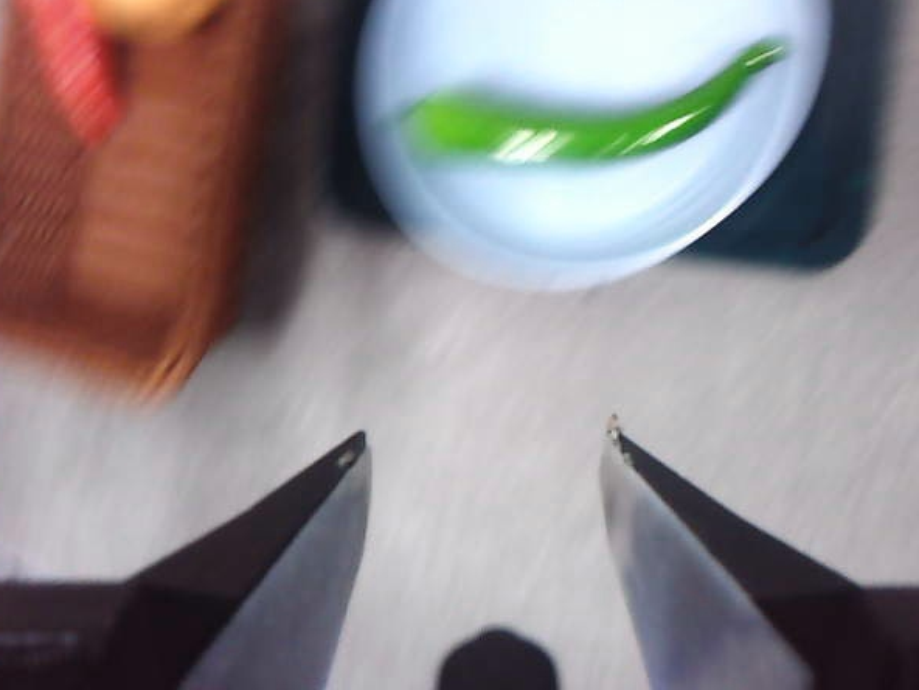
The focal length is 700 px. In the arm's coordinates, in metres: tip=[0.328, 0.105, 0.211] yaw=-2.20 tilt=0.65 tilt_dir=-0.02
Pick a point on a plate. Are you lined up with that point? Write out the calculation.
Plate: at (576, 25)
Where the gripper would land if lowered straight down: (660, 434)
Error right in the image ≈ -0.029 m
Error up in the image ≈ 0.188 m
Image right, in the arm's axes = (cos(yaw), sin(yaw)) = (cos(-2.20), sin(-2.20)) = (-0.589, -0.808)
Image up, in the arm's axes = (-sin(yaw), cos(yaw)) = (0.808, -0.589)
Move = error right × image right + error up × image up = -0.029 × (-0.589, -0.808) + 0.188 × (0.808, -0.589) = (0.169, -0.087) m
New position = tip + move = (0.328, 0.105) + (0.169, -0.087) = (0.497, 0.018) m
Length of the move = √(0.169² + (-0.087)²) = 0.190 m
Lined up (within 0.02 m)? 0.190 ≥ 0.02, so no
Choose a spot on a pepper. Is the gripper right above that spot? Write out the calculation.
Pepper: at (452, 123)
Where the gripper would land if lowered straight down: (660, 434)
Error right in the image ≈ -0.079 m
Error up in the image ≈ 0.138 m
Image right, in the arm's axes = (cos(yaw), sin(yaw)) = (cos(-2.20), sin(-2.20)) = (-0.589, -0.808)
Image up, in the arm's axes = (-sin(yaw), cos(yaw)) = (0.808, -0.589)
Move = error right × image right + error up × image up = -0.079 × (-0.589, -0.808) + 0.138 × (0.808, -0.589) = (0.158, -0.017) m
New position = tip + move = (0.328, 0.105) + (0.158, -0.017) = (0.486, 0.088) m
Length of the move = √(0.158² + (-0.017)²) = 0.159 m
Lined up (within 0.02 m)? 0.159 ≥ 0.02, so no
